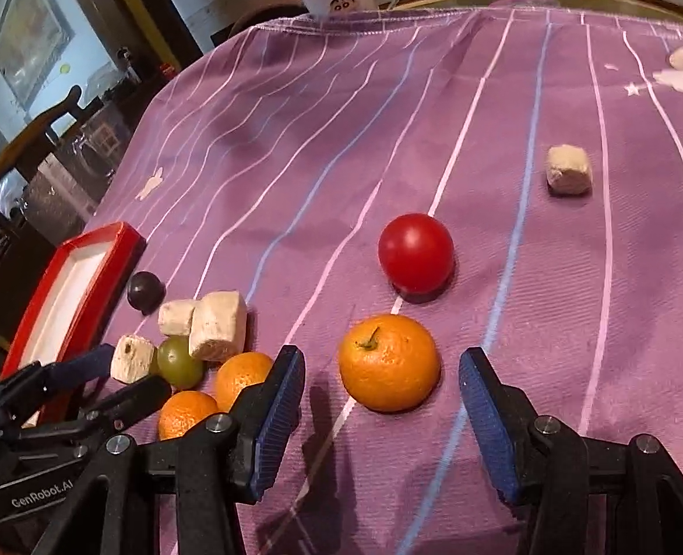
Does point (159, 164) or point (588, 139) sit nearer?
point (588, 139)

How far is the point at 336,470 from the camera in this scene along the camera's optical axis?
11.8 cm

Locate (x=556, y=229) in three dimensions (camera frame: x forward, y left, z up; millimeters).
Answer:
(137, -94, 21)

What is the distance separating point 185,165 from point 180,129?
0.306ft

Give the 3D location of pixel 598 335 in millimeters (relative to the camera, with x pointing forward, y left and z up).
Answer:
(103, -91, -22)

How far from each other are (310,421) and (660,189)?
19.0cm

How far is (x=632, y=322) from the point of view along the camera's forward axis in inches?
3.84

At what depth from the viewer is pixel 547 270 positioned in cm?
12.8

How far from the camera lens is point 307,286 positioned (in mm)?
176

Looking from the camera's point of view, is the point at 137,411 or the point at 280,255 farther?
the point at 280,255

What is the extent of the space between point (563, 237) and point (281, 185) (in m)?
0.18

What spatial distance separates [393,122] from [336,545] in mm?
244

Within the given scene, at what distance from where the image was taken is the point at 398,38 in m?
0.34

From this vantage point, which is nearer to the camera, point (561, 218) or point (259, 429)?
point (259, 429)

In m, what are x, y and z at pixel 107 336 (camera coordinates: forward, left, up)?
(0.234, 0.184, -0.047)

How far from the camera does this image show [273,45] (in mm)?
416

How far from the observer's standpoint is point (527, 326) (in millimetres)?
119

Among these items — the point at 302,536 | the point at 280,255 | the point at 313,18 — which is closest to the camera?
the point at 302,536

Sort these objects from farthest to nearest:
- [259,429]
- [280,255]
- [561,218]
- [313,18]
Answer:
[313,18] → [280,255] → [561,218] → [259,429]

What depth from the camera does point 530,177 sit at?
6.23 inches

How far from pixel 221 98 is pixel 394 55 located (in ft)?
0.76

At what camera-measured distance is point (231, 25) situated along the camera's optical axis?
145.3 centimetres

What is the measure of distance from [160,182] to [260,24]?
10.61 inches
